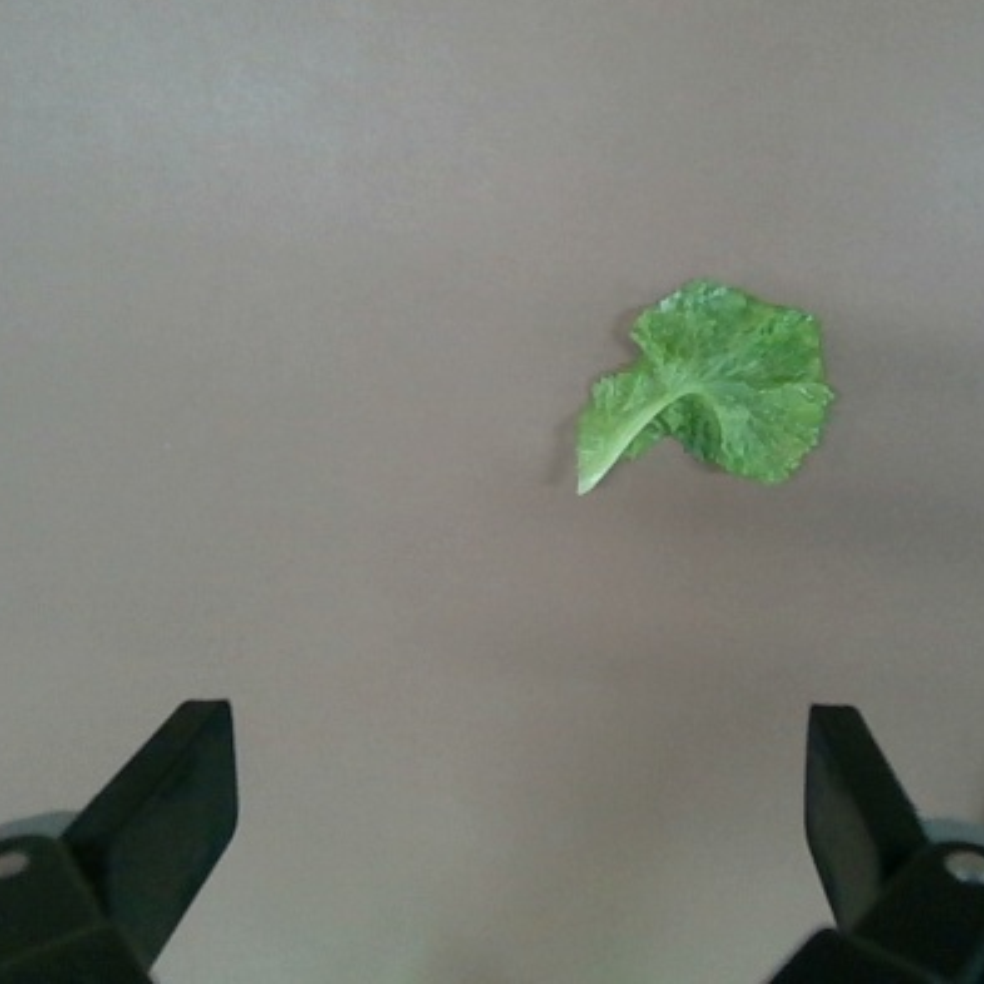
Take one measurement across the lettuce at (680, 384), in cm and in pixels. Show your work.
Actual span ≈ 14.3 cm
Edge pixels: (593, 390), (825, 376)
Span in the image = √((825 − 593)² + (390 − 376)²) = 232 px
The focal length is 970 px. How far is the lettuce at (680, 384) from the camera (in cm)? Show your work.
Depth = focal length × actual span ÷ span in the image = 970 × 14.3 ÷ 232 = 59.8 cm
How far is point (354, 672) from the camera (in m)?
0.63
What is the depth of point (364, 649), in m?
0.63
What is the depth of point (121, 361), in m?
0.59
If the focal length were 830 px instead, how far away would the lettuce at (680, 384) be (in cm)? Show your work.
Depth = focal length × actual span ÷ span in the image = 830 × 14.3 ÷ 232 = 51.2 cm
